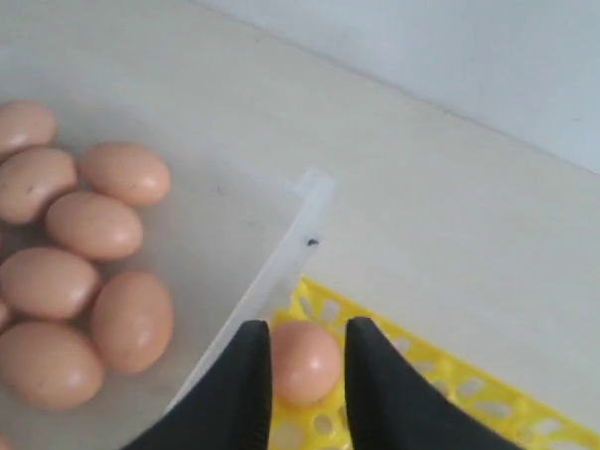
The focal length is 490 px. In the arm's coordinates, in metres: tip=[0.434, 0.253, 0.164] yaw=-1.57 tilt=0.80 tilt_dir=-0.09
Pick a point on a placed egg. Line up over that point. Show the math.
Placed egg: pixel (304, 360)
Spot straight below the gripper: (263, 410)
Offset right in the image ≈ 0.015 m
Offset up in the image ≈ 0.019 m
Image right, in the arm's axes = (cos(yaw), sin(yaw)) = (cos(-1.57), sin(-1.57)) = (0.001, -1.000)
Image up, in the arm's axes = (-sin(yaw), cos(yaw)) = (1.000, 0.001)
Move = offset right × image right + offset up × image up = 0.015 × (0.001, -1.000) + 0.019 × (1.000, 0.001) = (0.019, -0.015) m
Target = tip + move = (0.434, 0.253) + (0.019, -0.015) = (0.453, 0.238) m
Distance to move = √(0.019² + (-0.015)²) = 0.024 m
Lined up before moving (within 0.02 m)? 0.024 ≥ 0.02, so no
